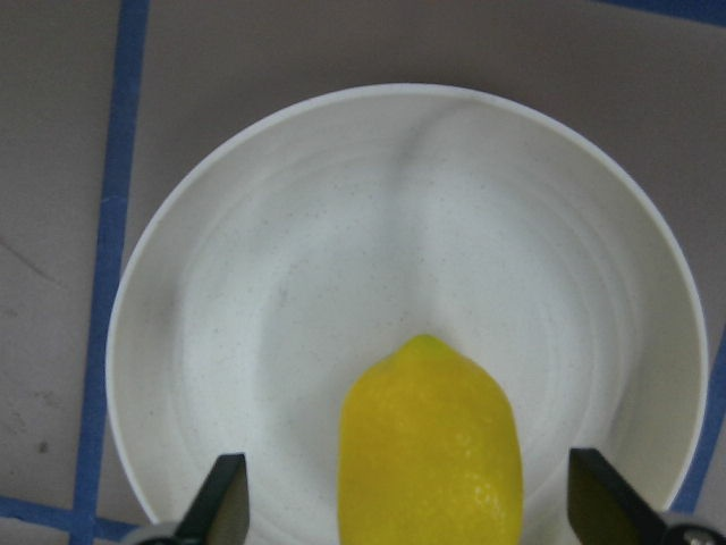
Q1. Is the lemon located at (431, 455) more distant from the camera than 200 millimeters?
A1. no

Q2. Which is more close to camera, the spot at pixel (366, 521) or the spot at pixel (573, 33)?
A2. spot at pixel (366, 521)

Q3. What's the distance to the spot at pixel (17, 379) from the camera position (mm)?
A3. 208

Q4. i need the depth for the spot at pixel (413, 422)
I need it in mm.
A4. 146

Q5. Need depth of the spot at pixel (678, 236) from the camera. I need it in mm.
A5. 188

